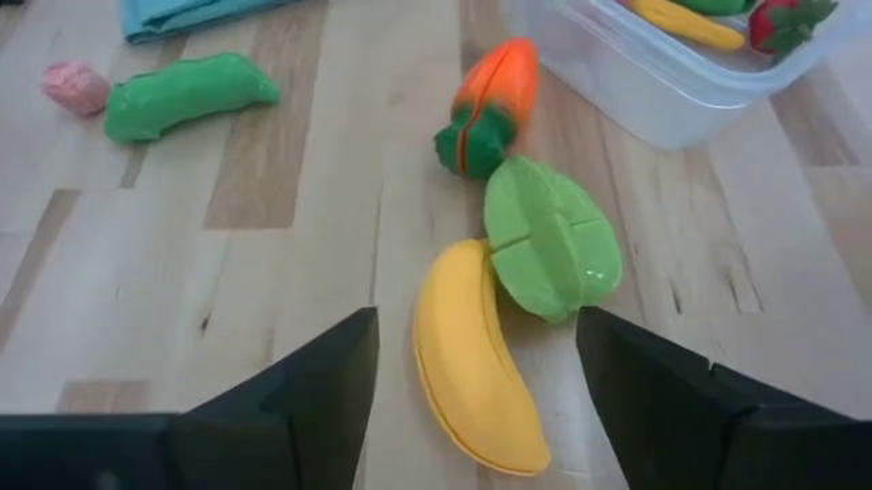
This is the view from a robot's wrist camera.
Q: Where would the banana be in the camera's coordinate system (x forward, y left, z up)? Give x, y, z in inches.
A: (6.1, -0.6, -2.1)
